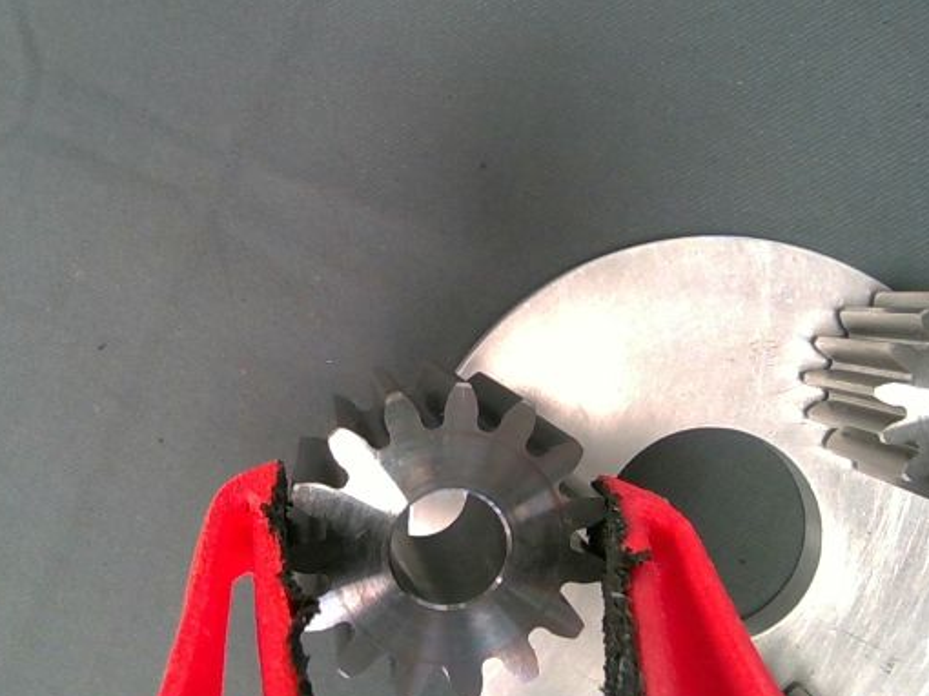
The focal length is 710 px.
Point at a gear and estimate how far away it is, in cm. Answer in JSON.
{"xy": [438, 549], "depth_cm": 9.5}
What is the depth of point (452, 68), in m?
0.164
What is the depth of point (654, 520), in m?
0.082
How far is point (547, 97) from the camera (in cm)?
16.3
